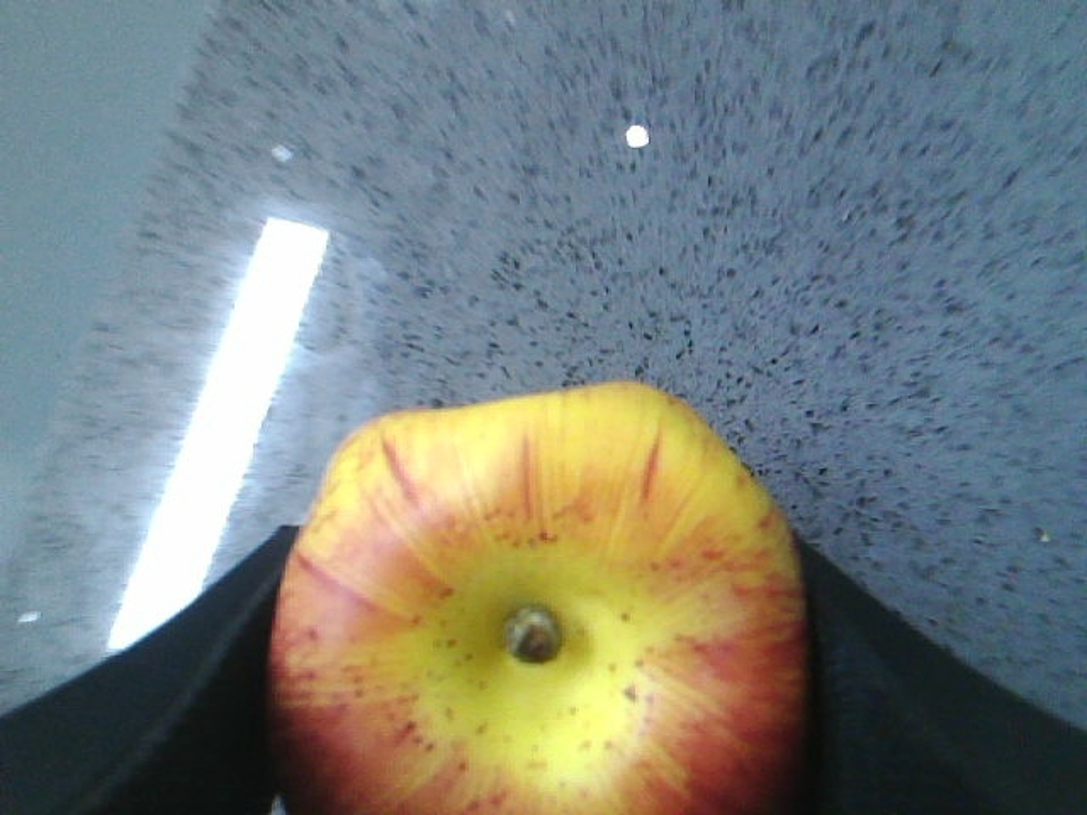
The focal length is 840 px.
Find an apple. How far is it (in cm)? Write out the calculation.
Position in the image: (540, 601)
Edges: (279, 598), (802, 598)
Apparent span = 802 - 279 = 523 px
Real span ≈ 6.0 cm
Depth = focal length × real span / apparent span = 840 × 6.0 / 523 = 9.6 cm
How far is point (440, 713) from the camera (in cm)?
9.0
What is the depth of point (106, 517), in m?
0.22
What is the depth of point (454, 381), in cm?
22.5
